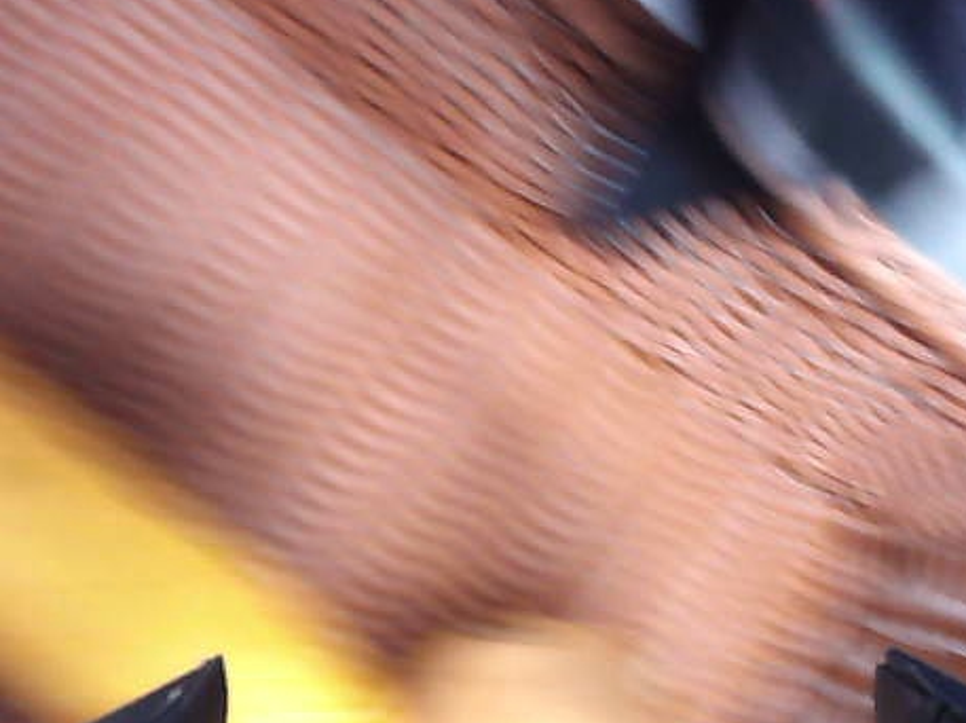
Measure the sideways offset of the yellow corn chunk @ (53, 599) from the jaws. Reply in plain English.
For the fingers to line up with the yellow corn chunk @ (53, 599), the hand should shift 10.0cm to the left.
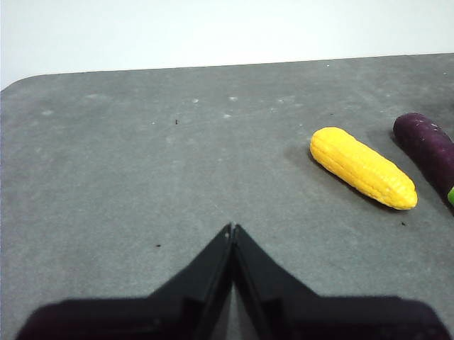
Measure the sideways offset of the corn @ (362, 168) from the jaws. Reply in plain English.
For the fingers to line up with the corn @ (362, 168), the hand should shift 12.7cm to the right.
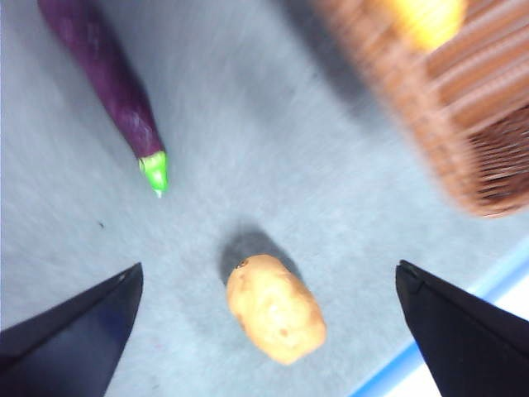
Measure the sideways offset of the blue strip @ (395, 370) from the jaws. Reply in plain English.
For the fingers to line up with the blue strip @ (395, 370), the hand should shift 11.7cm to the right.
